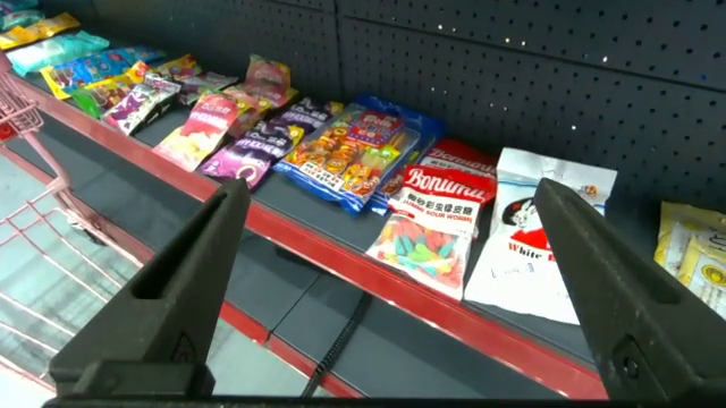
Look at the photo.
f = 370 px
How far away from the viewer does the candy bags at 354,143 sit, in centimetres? 58.6 centimetres
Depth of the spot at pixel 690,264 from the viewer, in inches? 16.9 inches
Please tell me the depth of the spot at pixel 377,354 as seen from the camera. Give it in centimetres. 79.5 centimetres
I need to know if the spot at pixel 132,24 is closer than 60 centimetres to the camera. no
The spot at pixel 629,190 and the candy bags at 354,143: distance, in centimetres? 41.3 centimetres
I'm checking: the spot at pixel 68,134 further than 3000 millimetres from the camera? no
